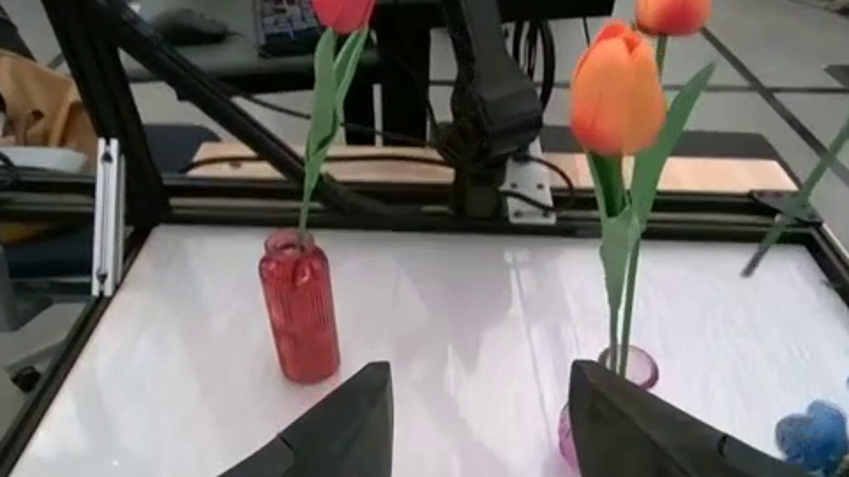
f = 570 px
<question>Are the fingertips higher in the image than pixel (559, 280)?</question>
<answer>no</answer>
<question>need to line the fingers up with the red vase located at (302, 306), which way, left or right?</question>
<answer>left</answer>
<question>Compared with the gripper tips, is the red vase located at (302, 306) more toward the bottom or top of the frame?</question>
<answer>top</answer>
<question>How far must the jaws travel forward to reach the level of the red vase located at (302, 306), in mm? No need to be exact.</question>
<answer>299 millimetres</answer>
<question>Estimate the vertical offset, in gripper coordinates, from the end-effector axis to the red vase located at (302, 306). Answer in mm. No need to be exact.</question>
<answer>down by 105 millimetres</answer>
